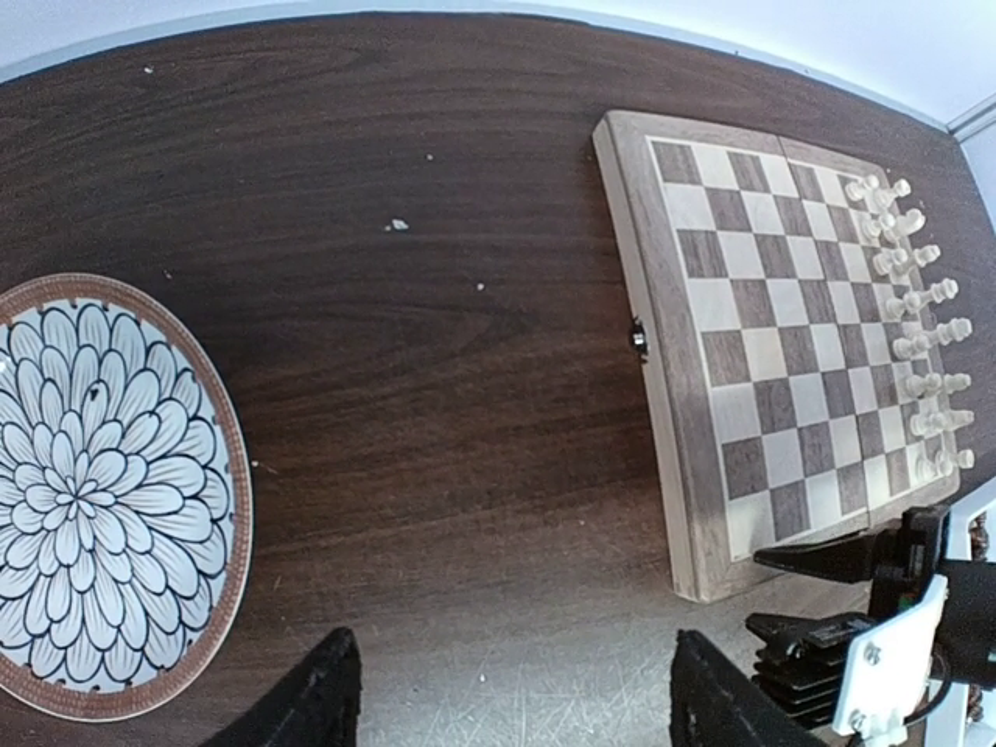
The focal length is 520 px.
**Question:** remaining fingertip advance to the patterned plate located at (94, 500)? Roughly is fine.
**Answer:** 3 in.

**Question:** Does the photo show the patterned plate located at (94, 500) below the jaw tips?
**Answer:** No.

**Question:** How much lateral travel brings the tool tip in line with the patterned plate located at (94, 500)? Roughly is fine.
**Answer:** Left by 8 in.

